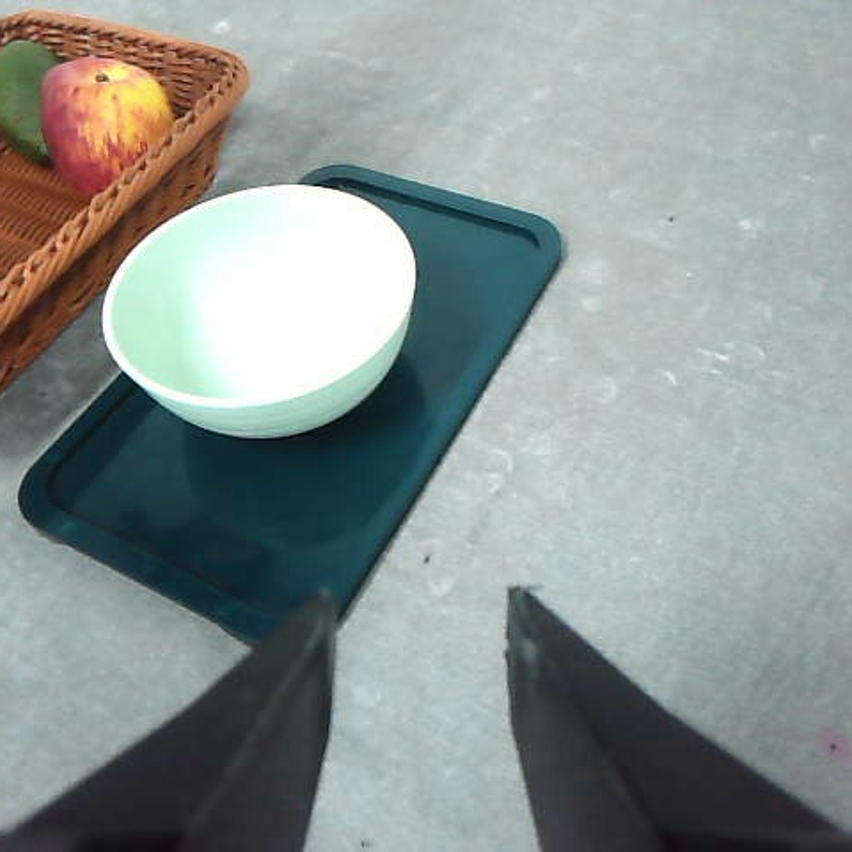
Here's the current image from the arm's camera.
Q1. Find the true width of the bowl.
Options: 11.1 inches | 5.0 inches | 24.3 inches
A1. 5.0 inches

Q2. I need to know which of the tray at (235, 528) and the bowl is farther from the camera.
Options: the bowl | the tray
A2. the bowl

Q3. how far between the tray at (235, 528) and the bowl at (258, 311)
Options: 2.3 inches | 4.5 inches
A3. 4.5 inches

